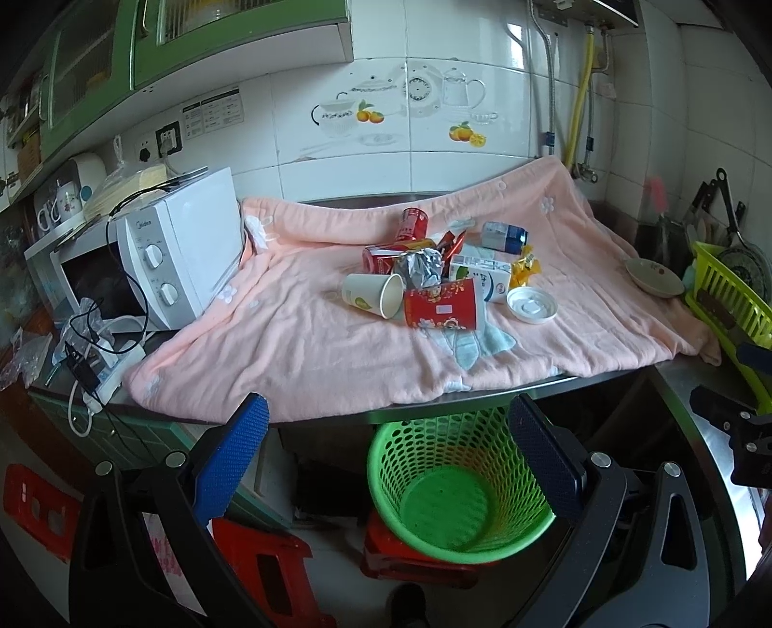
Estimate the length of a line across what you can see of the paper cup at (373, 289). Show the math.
Physical span: about 6.2 cm
Edge pixels: (373, 273), (373, 313)
Span in pixels = 313 - 273 = 40 px
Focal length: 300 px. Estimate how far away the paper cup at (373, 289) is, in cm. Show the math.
Depth = focal length * physical span / span in pixels = 300 * 6.2 / 40 = 46.5 cm
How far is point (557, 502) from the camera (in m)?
0.063
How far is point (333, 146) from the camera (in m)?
0.628
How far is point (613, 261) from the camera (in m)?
0.609
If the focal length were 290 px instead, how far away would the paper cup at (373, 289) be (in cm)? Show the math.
Depth = focal length * physical span / span in pixels = 290 * 6.2 / 40 = 45.0 cm
